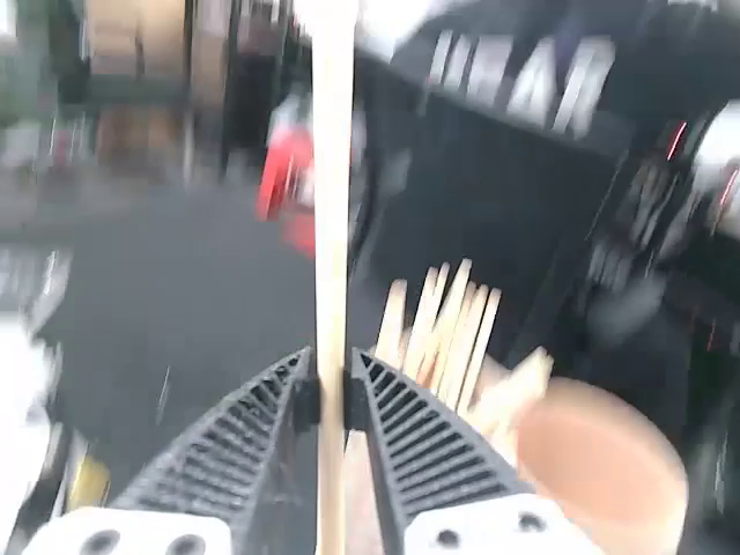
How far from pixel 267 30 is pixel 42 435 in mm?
2082

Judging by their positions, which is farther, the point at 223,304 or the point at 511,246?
the point at 511,246

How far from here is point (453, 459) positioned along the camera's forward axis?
9.3cm

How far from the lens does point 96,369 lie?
41.2 centimetres

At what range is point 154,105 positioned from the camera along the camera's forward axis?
2.162 meters

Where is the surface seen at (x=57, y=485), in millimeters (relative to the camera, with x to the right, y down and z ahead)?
(-194, 136, 334)

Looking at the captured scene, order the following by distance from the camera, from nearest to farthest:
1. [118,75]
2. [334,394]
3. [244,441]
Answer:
1. [244,441]
2. [334,394]
3. [118,75]

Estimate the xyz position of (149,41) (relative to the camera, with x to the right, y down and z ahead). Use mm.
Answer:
(-825, -885, 2038)

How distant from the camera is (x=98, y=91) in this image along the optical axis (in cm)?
201.1

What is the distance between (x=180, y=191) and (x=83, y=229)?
5.61 inches

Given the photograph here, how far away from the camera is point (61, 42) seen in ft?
5.960

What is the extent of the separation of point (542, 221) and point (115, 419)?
22.87 inches

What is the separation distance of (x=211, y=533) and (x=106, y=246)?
0.559 meters

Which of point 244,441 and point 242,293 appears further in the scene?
point 242,293

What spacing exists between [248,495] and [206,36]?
2312mm

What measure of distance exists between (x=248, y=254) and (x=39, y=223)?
0.737 feet

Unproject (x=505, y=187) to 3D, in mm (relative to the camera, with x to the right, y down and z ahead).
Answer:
(201, -116, 740)

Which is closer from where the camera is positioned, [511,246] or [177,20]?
[511,246]

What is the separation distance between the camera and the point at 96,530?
0.240ft

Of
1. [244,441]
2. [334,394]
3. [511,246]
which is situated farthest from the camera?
[511,246]

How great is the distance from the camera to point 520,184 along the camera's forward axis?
0.731m

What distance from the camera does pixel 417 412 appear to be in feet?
0.349

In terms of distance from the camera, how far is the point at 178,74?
2.139 metres
